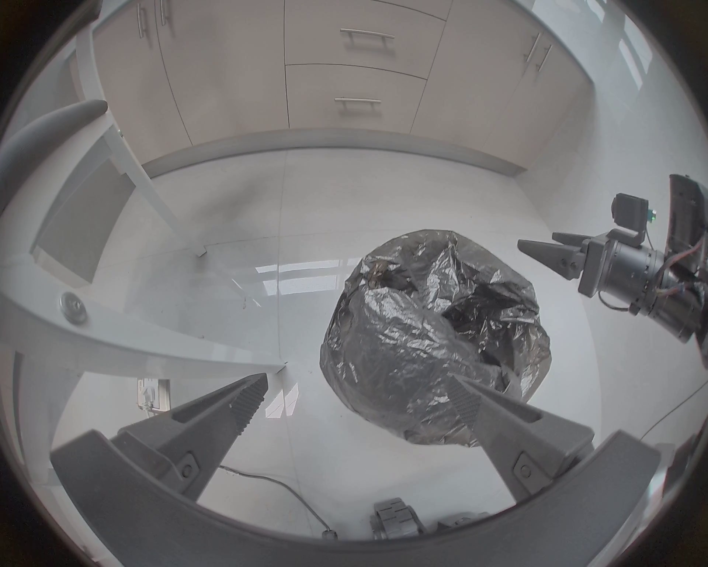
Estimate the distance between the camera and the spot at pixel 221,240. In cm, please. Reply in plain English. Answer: Seen from the camera, the spot at pixel 221,240 lies at a depth of 46.2 centimeters.
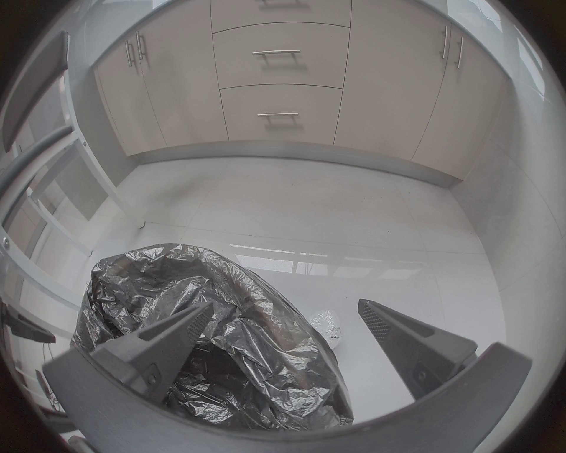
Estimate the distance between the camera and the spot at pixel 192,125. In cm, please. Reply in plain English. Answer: Seen from the camera, the spot at pixel 192,125 lies at a depth of 54.8 centimeters.
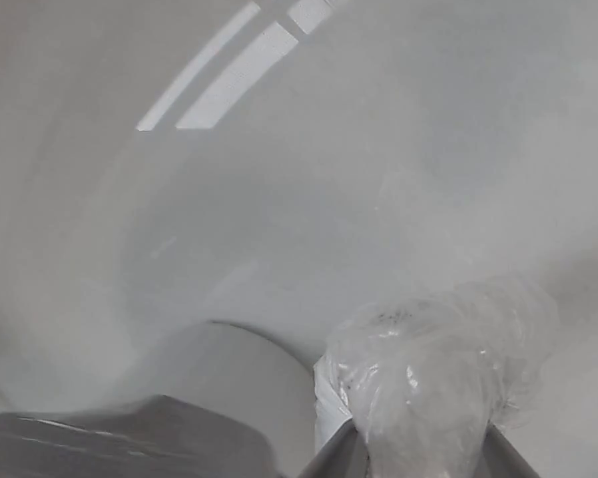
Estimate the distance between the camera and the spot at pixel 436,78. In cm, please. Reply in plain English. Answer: Seen from the camera, the spot at pixel 436,78 lies at a depth of 20.0 centimeters.
